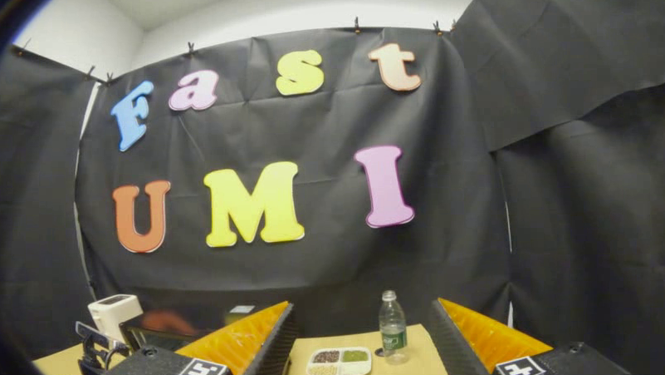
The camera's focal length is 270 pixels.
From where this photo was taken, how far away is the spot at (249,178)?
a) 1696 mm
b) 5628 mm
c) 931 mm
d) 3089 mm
c) 931 mm
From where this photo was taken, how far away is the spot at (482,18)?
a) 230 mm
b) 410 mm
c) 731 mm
c) 731 mm
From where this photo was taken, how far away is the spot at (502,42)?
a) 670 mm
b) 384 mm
a) 670 mm
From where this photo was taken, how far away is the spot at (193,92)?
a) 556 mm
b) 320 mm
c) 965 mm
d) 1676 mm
c) 965 mm
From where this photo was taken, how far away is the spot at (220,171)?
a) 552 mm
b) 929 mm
b) 929 mm
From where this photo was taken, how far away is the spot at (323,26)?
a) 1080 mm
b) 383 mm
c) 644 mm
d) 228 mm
a) 1080 mm
